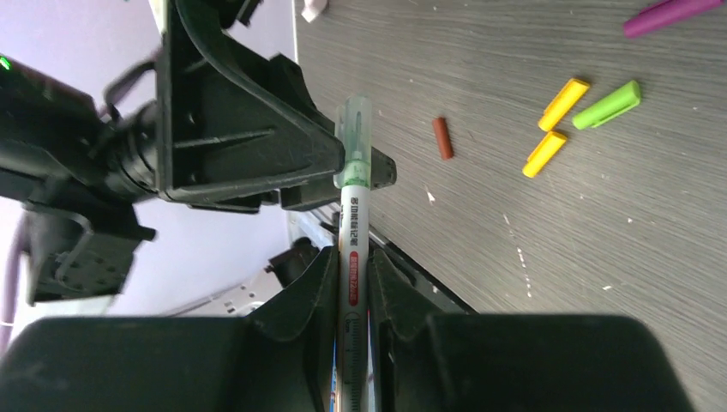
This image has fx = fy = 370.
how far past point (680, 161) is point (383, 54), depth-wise about 19.6 centimeters
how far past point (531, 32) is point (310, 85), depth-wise about 30.7 centimeters
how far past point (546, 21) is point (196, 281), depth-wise about 50.9 centimeters
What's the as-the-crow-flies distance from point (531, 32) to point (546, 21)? about 1.3 centimeters
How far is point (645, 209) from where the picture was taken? about 24.2 centimeters
